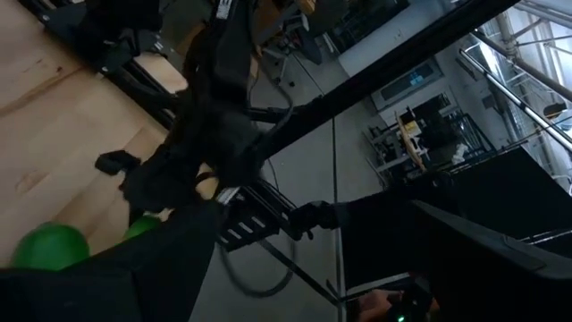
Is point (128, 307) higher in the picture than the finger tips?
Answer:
No.
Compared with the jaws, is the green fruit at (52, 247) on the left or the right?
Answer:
Left.
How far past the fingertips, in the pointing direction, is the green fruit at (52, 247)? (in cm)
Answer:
16.9 centimetres.
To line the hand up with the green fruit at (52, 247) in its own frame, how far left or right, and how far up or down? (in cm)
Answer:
27.1 centimetres left, 14.0 centimetres down.
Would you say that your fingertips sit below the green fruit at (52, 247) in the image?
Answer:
No.
